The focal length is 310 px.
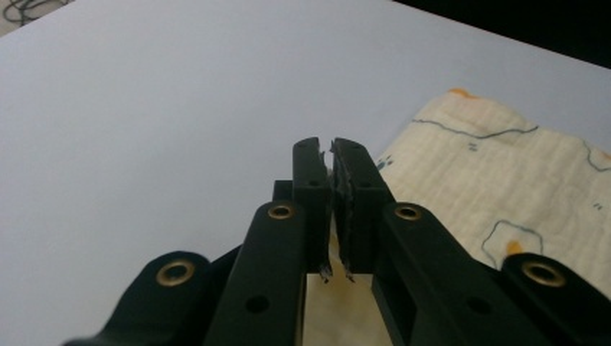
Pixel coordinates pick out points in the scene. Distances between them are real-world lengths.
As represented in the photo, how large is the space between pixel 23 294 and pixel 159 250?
62mm

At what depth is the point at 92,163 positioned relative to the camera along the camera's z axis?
0.187 metres

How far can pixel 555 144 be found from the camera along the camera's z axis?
176 mm

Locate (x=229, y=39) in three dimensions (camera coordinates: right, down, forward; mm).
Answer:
(-62, -109, 255)

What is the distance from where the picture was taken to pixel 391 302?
74 mm

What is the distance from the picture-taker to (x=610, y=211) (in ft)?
0.526

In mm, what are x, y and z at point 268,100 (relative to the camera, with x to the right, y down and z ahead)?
(-26, -51, 217)

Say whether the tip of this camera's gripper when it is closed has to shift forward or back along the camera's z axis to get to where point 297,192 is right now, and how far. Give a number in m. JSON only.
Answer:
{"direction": "back", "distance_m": 0.027}

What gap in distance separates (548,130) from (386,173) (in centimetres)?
9.7

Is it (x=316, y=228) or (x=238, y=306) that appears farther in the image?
(x=316, y=228)

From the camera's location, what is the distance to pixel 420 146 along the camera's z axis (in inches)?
7.65

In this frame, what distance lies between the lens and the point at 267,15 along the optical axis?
0.274 metres

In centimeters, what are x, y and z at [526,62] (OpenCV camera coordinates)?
(17.2, -8.6, 24.2)

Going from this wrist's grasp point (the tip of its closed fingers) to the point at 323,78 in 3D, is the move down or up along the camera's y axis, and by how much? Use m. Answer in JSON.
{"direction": "up", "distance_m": 0.071}

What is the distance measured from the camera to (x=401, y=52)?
0.247 m

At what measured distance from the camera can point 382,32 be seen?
261 mm

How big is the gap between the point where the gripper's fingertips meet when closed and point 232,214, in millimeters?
79

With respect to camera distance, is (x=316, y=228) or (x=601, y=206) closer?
(x=316, y=228)

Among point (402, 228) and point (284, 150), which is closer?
point (402, 228)

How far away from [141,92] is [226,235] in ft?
0.427

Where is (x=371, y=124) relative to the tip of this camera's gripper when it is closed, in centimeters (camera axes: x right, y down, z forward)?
(3.3, -3.4, 9.5)

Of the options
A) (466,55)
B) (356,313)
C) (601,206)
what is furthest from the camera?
(466,55)

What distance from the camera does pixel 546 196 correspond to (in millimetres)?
163

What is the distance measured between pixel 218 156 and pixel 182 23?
0.149 metres

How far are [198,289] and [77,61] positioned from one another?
10.34 inches

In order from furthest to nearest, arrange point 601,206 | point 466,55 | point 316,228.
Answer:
point 466,55
point 601,206
point 316,228

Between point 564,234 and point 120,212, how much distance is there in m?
0.232
